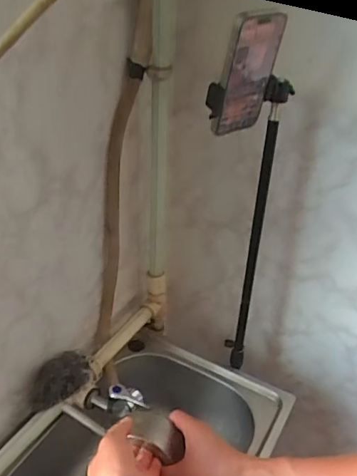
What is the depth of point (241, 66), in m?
0.60
